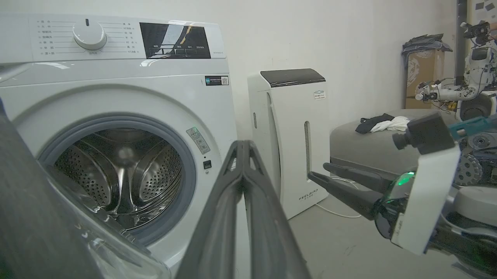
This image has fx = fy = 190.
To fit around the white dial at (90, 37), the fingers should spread 5.3 centimetres.
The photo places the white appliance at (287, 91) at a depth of 82.9 centimetres.
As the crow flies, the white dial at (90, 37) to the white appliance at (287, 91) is 67.6 centimetres.
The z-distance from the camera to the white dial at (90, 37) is 35.2 centimetres.
